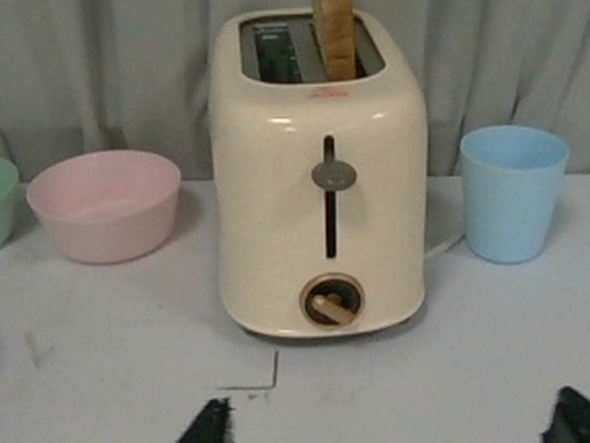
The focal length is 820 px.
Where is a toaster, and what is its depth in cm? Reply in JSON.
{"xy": [320, 160], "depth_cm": 45.1}
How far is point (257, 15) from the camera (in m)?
0.609
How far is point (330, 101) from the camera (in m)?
0.459
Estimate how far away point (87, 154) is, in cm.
66.9
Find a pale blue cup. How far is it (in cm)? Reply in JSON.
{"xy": [535, 175], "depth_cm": 55.2}
